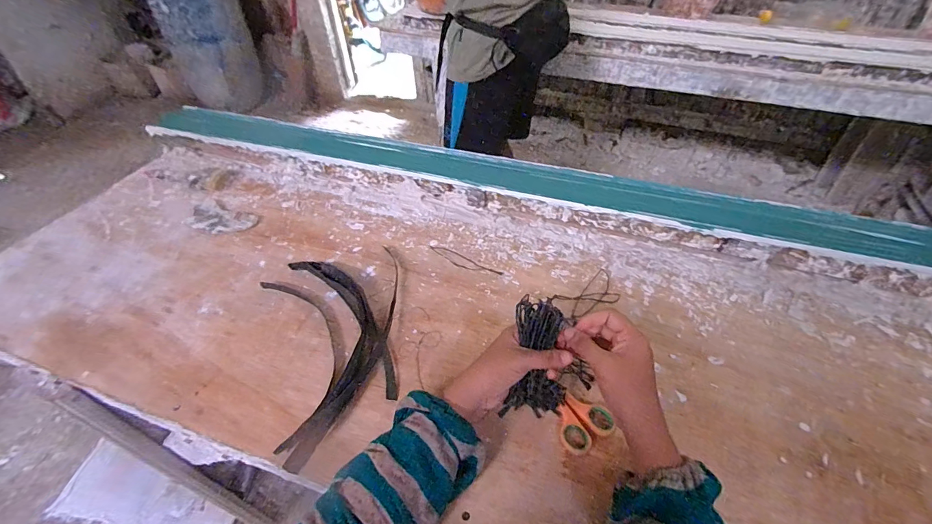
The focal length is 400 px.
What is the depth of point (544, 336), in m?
0.421
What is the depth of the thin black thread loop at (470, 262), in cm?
62.9
